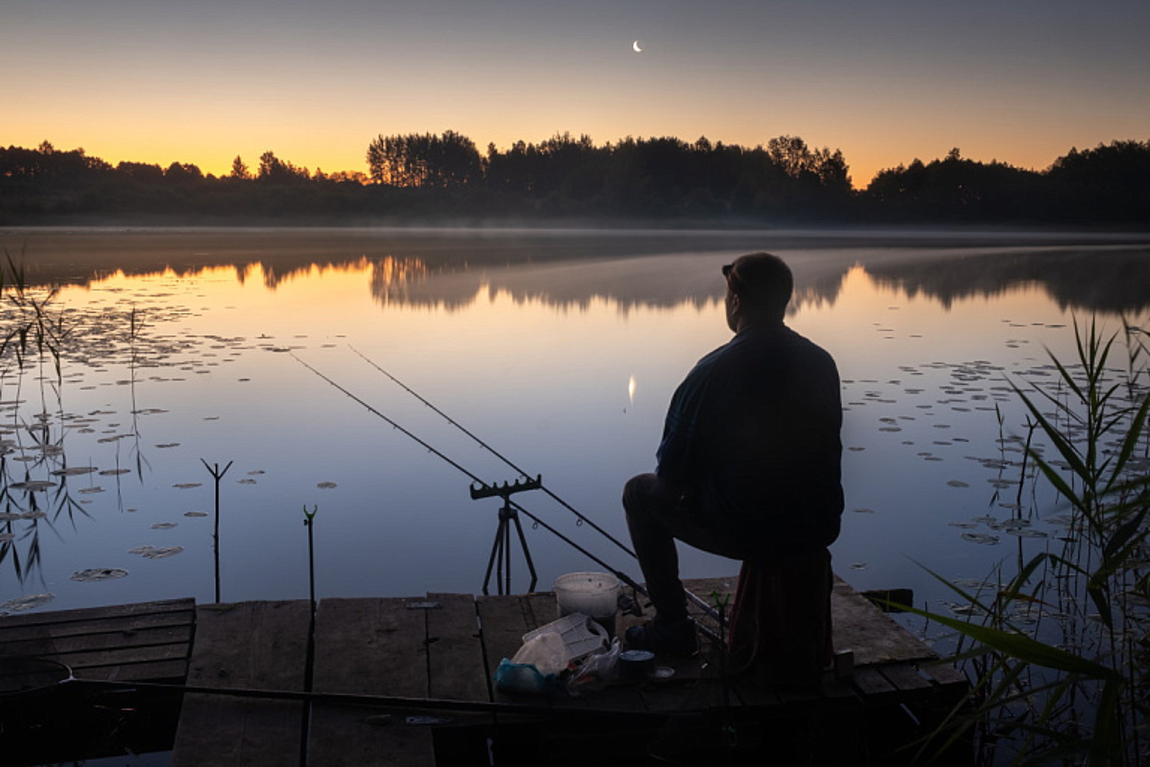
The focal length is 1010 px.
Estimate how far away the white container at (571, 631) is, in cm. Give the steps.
Endpoints: (523, 643), (589, 615)
True size ≈ 23.2 cm
Size in pixels = √((589 − 523)² + (643 − 615)²) = 72 px
Distance = focal length × true size / size in pixels = 1010 × 23.2 / 72 = 325.4 cm
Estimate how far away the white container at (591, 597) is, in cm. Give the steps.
Endpoints: (553, 591), (621, 591)
True size ≈ 23.0 cm
Size in pixels = 621 − 553 = 68 px
Distance = focal length × true size / size in pixels = 1010 × 23.0 / 68 = 341.6 cm
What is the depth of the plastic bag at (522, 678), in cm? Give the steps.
Endpoints: (494, 673), (556, 687)
True size ≈ 19.3 cm
Size in pixels = √((556 − 494)² + (687 − 673)²) = 64 px
Distance = focal length × true size / size in pixels = 1010 × 19.3 / 64 = 304.6 cm
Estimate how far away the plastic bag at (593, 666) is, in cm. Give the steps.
Endpoints: (567, 690), (621, 650)
True size ≈ 20.5 cm
Size in pixels = √((621 − 567)² + (690 − 650)²) = 67 px
Distance = focal length × true size / size in pixels = 1010 × 20.5 / 67 = 309.0 cm
